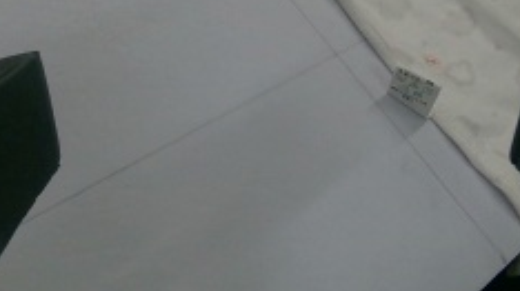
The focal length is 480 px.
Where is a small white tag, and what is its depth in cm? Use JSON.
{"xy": [412, 87], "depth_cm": 19.6}
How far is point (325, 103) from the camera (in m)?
0.20
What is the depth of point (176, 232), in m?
0.17
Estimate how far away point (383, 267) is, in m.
0.17
